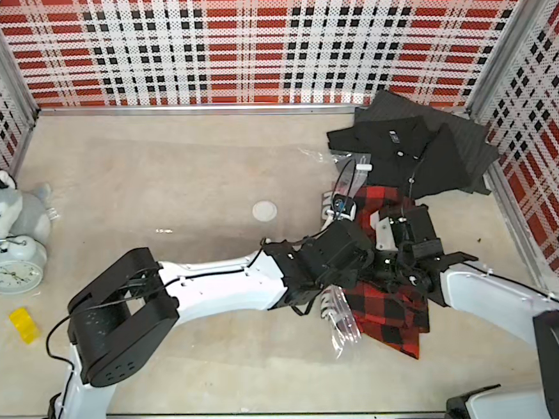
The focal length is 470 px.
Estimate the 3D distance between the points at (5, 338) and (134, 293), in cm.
48.2
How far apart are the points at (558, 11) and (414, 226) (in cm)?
61.2
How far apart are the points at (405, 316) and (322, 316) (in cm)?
14.8
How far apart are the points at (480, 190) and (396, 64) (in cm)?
37.0
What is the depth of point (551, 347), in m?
0.454
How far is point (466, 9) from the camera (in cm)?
105.8
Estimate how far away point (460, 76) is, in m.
1.217
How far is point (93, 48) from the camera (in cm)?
114.0
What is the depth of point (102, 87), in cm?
124.3
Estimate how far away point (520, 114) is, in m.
1.092
